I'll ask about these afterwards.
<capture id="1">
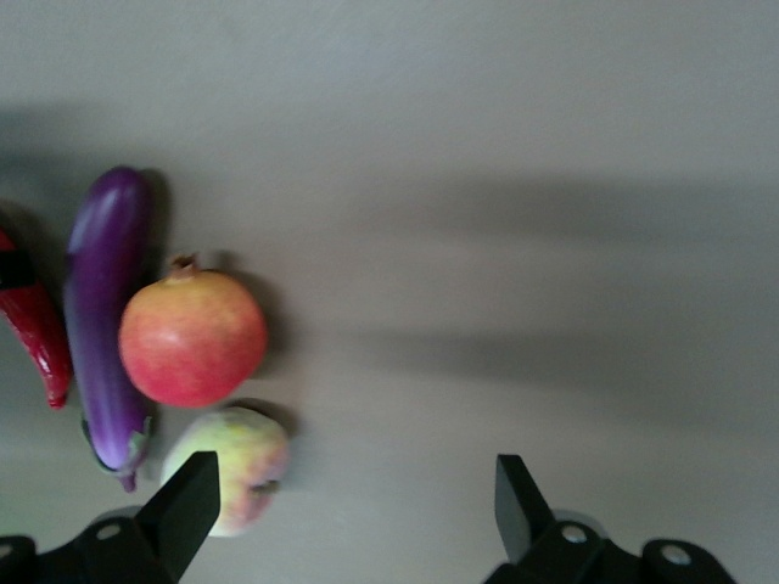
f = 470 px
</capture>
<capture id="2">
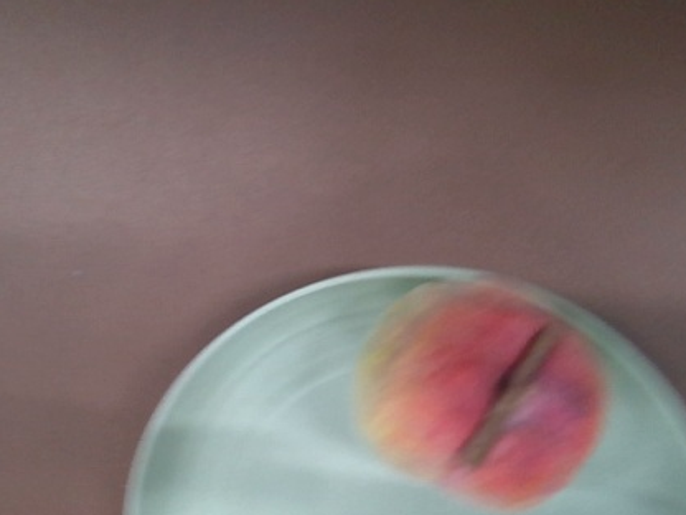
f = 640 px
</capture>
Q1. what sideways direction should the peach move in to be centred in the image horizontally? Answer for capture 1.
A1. Right

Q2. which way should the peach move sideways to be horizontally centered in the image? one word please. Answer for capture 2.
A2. Left

